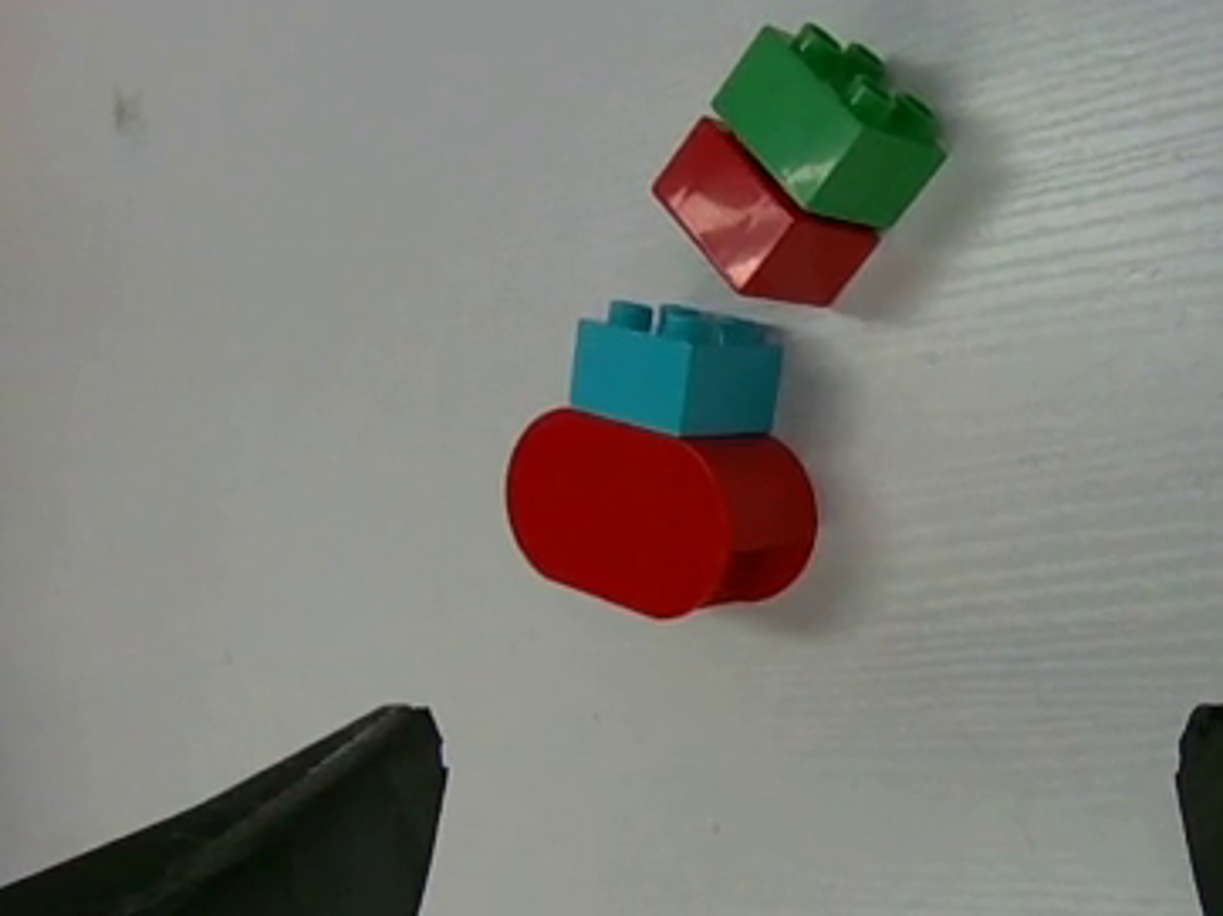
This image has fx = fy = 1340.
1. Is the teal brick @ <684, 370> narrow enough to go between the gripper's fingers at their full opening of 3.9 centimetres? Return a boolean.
True
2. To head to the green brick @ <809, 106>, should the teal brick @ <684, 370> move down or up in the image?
Up
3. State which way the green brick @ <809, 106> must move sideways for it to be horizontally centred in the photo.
Left
